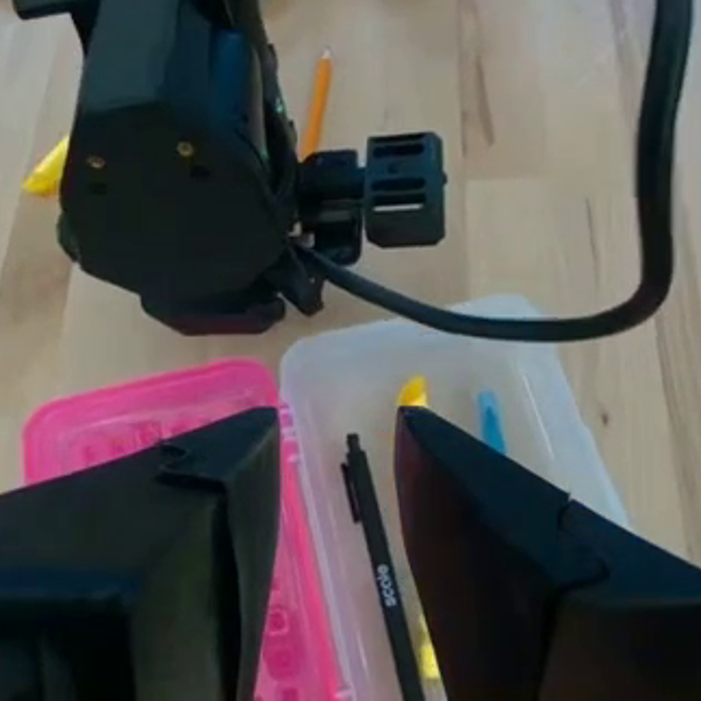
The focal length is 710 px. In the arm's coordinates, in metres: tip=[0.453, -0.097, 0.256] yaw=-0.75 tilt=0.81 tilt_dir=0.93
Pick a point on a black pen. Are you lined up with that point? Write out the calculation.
Black pen: pixel (374, 552)
Where the gripper would land if lowered straight down: (337, 586)
Gap right in the image: about 0.018 m
Gap up in the image: about 0.015 m
Image right, in the arm's axes = (cos(yaw), sin(yaw)) = (cos(-0.75), sin(-0.75)) = (0.732, -0.682)
Image up, in the arm's axes = (-sin(yaw), cos(yaw)) = (0.682, 0.732)
Move = gap right * image right + gap up * image up = 0.018 * (0.732, -0.682) + 0.015 * (0.682, 0.732) = (0.023, -0.001) m
New position = tip + move = (0.453, -0.097) + (0.023, -0.001) = (0.476, -0.098) m
Distance to move = sqrt(0.023^2 + (-0.001)^2) = 0.023 m
Lined up (within 0.02 m)? 0.023 >= 0.02, so no
